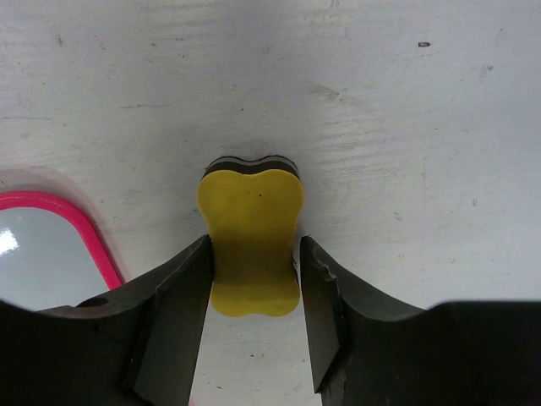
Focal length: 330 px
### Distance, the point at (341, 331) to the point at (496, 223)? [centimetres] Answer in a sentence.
Measured in 3D, the distance from the point at (341, 331) to the point at (496, 223) is 13.1 centimetres.

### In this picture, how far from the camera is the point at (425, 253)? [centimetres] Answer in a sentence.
The point at (425, 253) lies at roughly 16.3 centimetres from the camera.

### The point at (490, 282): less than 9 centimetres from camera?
No.

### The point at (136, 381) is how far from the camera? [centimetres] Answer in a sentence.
Measured from the camera, the point at (136, 381) is 6.8 centimetres away.

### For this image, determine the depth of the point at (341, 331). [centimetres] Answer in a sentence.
The image puts the point at (341, 331) at a depth of 6.7 centimetres.

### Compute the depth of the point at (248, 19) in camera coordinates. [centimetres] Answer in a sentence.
The z-distance from the camera to the point at (248, 19) is 11.4 centimetres.

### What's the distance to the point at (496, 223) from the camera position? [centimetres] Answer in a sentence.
The camera sees the point at (496, 223) at a depth of 15.6 centimetres.

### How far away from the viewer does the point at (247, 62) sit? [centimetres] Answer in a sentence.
In this image, the depth of the point at (247, 62) is roughly 12.0 centimetres.

